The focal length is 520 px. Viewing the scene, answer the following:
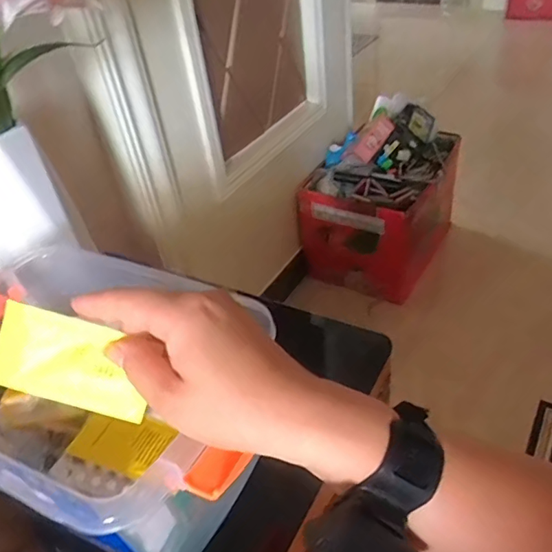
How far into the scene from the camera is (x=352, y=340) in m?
0.602

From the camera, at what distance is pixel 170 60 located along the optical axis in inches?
32.83

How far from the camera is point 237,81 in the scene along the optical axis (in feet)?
3.503

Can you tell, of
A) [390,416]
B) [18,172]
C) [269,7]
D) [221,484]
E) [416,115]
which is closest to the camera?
[390,416]

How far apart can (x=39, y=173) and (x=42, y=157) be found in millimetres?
17

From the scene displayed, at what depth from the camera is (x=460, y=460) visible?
288 millimetres

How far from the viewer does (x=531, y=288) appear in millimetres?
1134

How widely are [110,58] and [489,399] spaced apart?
1.132 metres

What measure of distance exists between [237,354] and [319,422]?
0.054 m

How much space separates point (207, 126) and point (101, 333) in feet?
2.195

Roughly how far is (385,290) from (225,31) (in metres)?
0.682

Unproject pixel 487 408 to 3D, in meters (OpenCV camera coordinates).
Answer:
(0.546, 0.342, 1.307)

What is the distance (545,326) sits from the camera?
1.159m

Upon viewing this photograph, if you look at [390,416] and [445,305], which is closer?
[390,416]

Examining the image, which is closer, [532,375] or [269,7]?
[269,7]

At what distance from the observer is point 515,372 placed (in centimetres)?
124.7

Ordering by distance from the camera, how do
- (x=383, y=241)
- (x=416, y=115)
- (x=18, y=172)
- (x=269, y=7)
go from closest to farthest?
(x=18, y=172)
(x=269, y=7)
(x=383, y=241)
(x=416, y=115)

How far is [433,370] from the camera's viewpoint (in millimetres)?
1361

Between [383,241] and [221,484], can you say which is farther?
[383,241]

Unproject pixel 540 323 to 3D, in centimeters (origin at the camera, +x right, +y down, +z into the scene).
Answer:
(60.2, 10.8, 116.3)

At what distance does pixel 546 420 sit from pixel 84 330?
96.0 cm

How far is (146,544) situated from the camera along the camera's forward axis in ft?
1.222

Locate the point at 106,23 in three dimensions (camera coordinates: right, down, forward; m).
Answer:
(-0.211, -0.313, 0.687)
